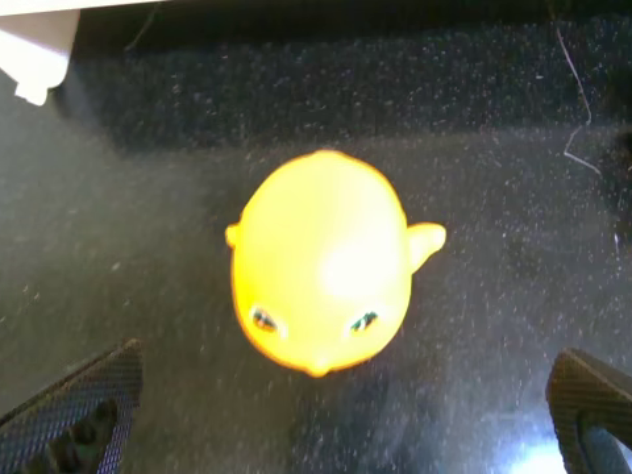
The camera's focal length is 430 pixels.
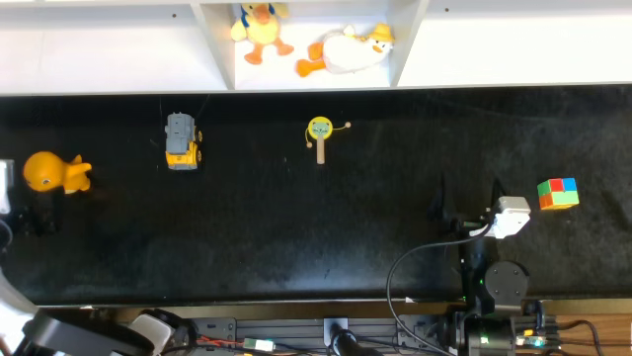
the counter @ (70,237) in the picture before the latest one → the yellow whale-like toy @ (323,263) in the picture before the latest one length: 23 cm.
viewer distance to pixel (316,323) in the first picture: 12 cm.
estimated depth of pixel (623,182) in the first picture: 25 cm.
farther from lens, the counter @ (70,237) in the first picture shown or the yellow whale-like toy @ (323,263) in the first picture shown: The counter.
